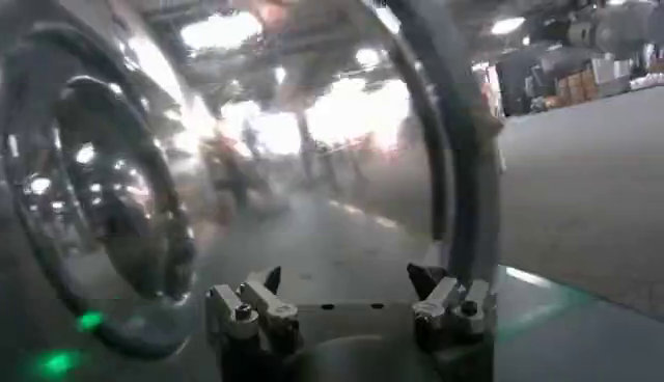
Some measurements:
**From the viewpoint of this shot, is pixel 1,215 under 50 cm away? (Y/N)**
Y.

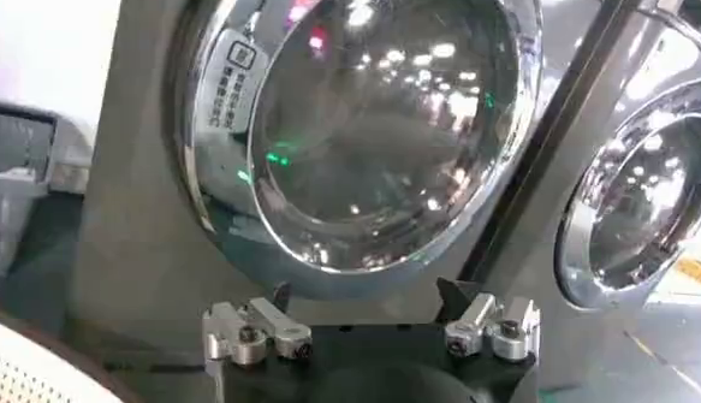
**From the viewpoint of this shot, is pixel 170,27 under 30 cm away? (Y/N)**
N.

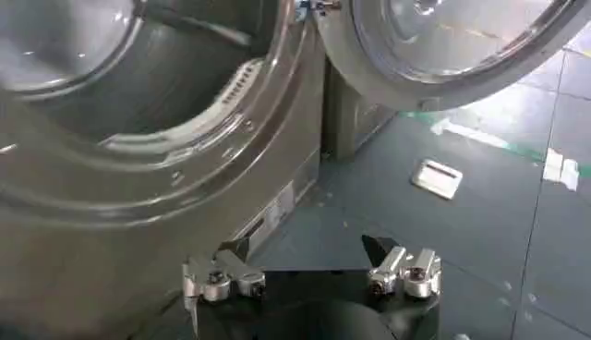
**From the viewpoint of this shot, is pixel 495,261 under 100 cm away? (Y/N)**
Y.

